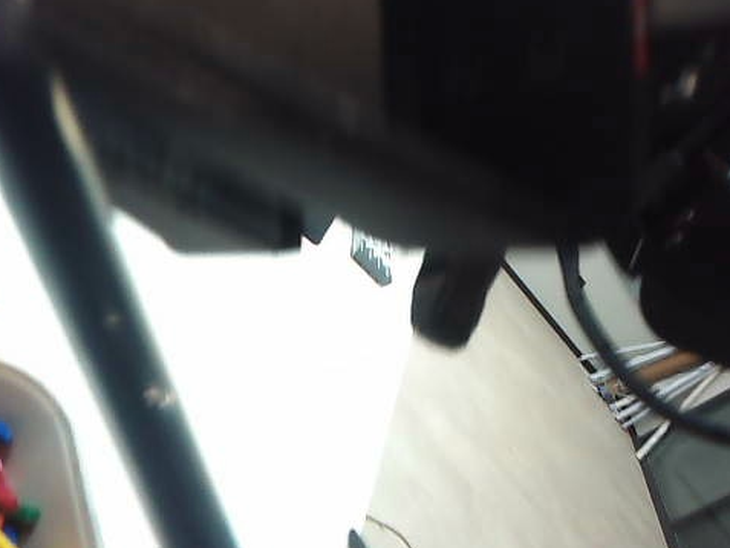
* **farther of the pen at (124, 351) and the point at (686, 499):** point at (686, 499)
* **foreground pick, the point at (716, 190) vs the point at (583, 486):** point at (716, 190)
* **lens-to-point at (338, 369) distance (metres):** 0.64
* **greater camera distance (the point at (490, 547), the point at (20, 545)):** point at (490, 547)
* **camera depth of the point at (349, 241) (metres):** 0.86
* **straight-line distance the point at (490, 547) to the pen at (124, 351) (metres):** 2.50
